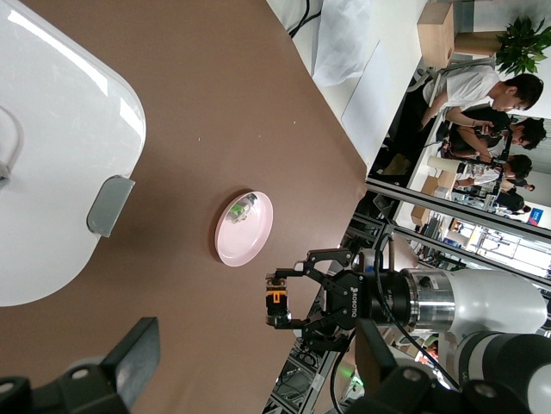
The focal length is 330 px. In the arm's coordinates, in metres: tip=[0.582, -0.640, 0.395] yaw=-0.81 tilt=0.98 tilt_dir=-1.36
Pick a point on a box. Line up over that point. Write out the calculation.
Box: at (52, 172)
Going straight down, the gripper lands at: (51, 197)
Offset right in the picture ≈ 0.009 m
Offset up in the picture ≈ 0.021 m
Picture right, in the arm's axes = (cos(yaw), sin(yaw)) = (cos(-0.81), sin(-0.81)) = (0.689, -0.724)
Picture up, in the arm's axes = (-sin(yaw), cos(yaw)) = (0.724, 0.689)
Move = offset right × picture right + offset up × picture up = 0.009 × (0.689, -0.724) + 0.021 × (0.724, 0.689) = (0.021, 0.008) m
New position = tip + move = (0.582, -0.640) + (0.021, 0.008) = (0.603, -0.632) m
Distance to move = √(0.021² + 0.008²) = 0.022 m
Lined up before moving (within 0.02 m)? 0.022 ≥ 0.02, so no
